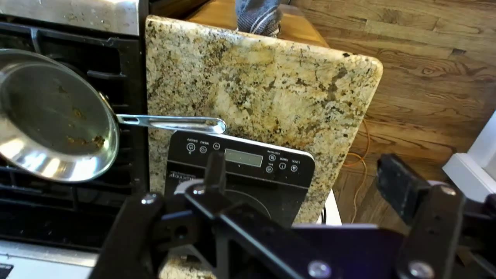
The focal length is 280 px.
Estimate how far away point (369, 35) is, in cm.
133.6
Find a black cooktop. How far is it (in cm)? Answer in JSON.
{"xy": [240, 167], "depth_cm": 57.4}
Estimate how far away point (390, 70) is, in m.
1.432
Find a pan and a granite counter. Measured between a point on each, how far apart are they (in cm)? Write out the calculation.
Pan: at (58, 116), depth ≈ 55.0 cm
Granite counter: at (263, 78), depth ≈ 52.4 cm
Difference across the image ≈ 40.2 cm
Depth difference = 55.0 - 52.4 = 2.6 cm
Total distance = sqrt(difference across the image^2 + depth difference^2) = sqrt(40.2^2 + 2.6^2) = 40.3 cm
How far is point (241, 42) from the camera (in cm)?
49.1
